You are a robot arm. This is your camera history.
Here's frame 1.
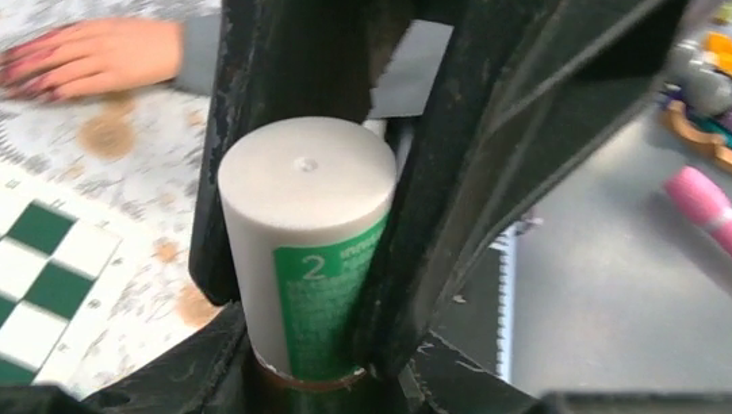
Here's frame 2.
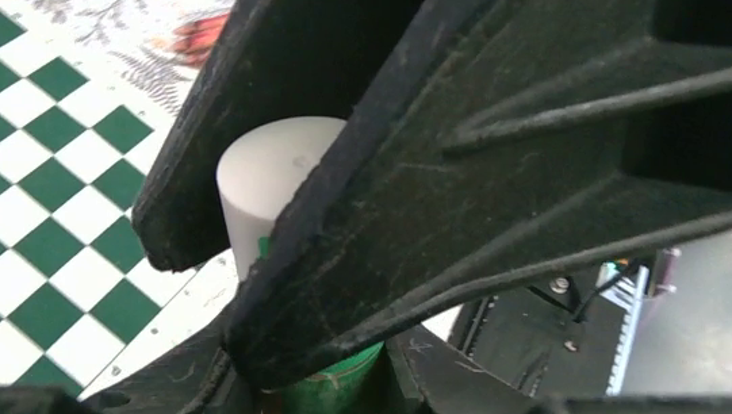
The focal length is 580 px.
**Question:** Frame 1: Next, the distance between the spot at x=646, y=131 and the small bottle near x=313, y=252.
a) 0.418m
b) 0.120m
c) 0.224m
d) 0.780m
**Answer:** d

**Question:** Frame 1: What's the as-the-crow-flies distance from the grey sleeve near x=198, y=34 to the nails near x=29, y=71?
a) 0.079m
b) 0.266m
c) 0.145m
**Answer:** c

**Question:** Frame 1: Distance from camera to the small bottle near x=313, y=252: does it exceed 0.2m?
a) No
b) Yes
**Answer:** a

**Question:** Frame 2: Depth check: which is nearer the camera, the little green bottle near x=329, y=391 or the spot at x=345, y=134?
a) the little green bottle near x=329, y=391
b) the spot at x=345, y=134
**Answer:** b

